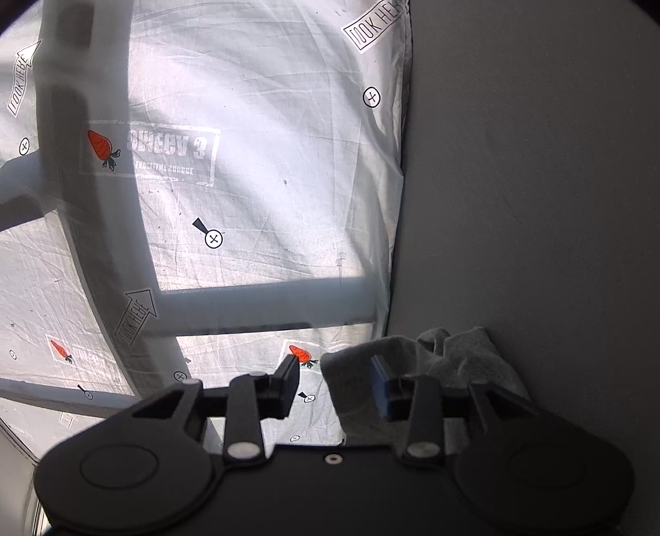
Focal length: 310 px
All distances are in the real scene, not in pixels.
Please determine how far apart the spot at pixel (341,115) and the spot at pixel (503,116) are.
24 centimetres.
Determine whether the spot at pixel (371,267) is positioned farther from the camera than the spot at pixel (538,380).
Yep.
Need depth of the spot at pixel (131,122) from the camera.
29 centimetres.
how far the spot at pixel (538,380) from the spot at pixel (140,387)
67 centimetres.
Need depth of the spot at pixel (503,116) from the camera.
18 centimetres.
